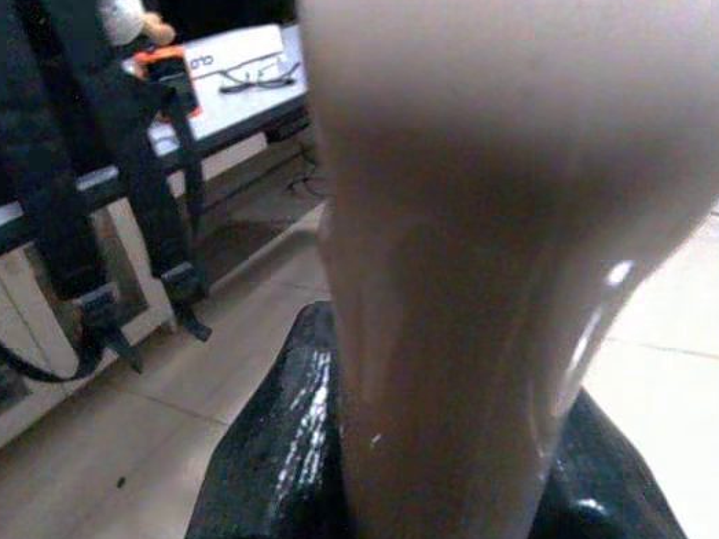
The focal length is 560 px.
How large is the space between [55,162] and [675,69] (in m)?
0.44

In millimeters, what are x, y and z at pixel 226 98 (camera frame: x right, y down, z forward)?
(-182, -233, 764)

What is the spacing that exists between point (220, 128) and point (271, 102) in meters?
0.11

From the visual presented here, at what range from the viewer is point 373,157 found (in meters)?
0.05

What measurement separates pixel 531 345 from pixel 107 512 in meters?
1.07

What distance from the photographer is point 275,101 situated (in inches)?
27.37

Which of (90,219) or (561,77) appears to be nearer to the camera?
(561,77)

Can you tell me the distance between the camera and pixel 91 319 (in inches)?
17.57

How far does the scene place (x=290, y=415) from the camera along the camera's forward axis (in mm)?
62

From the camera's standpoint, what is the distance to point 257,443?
0.199 ft

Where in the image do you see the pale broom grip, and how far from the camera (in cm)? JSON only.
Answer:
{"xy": [523, 228], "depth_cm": 4.9}

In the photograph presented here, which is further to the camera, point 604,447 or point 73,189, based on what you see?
point 73,189

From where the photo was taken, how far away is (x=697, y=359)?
1032 millimetres

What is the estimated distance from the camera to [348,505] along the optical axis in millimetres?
61

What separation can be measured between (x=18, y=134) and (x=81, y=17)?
0.10 meters

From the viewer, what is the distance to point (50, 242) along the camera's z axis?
41.7 cm

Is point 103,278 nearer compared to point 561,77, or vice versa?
point 561,77

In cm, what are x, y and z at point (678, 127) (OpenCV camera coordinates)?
(2.7, -1.2, 4.6)
